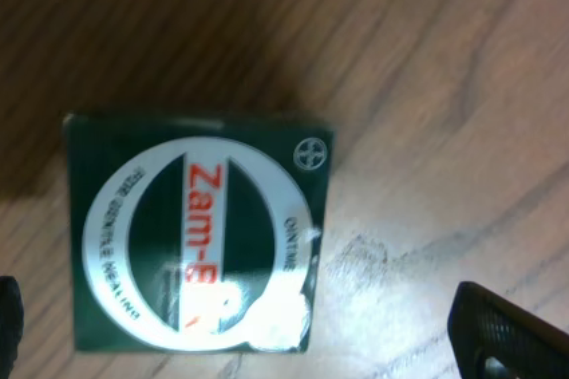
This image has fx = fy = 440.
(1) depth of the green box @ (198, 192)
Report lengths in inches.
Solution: roughly 4.1 in
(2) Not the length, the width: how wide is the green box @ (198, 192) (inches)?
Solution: roughly 2.4 in
